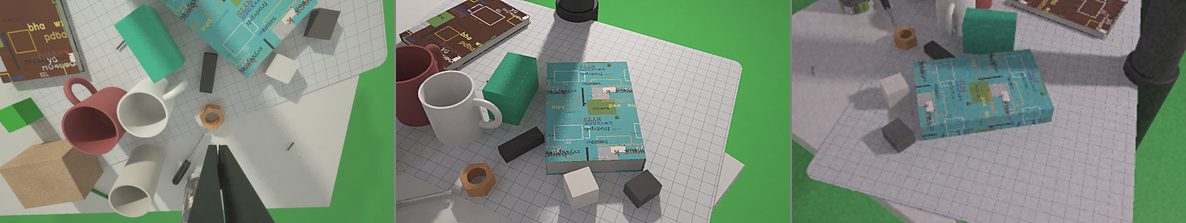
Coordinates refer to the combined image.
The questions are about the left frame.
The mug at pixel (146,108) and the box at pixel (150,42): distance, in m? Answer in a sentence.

The distance from the mug at pixel (146,108) to the box at pixel (150,42) is 0.134m.

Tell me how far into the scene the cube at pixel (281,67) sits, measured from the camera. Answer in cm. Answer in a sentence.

The distance from the camera to the cube at pixel (281,67) is 31.0cm.

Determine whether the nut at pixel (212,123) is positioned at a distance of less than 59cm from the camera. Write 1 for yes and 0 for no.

1

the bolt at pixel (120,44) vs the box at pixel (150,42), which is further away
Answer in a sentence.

Of the bolt at pixel (120,44) and the box at pixel (150,42), the one sitting further away is the bolt.

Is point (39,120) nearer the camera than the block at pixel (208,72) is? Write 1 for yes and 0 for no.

0

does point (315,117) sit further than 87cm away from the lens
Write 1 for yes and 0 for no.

0

